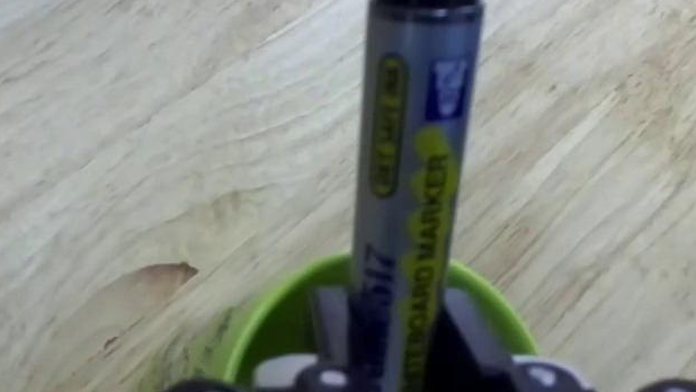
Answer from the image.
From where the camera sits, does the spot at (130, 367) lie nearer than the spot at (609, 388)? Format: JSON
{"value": true}

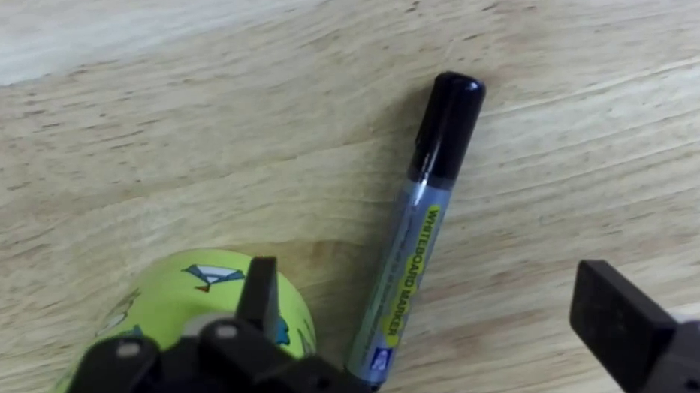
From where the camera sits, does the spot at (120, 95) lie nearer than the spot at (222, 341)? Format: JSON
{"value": false}

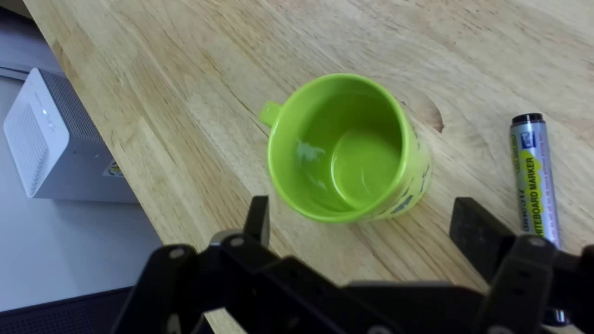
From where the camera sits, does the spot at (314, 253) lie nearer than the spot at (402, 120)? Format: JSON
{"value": false}

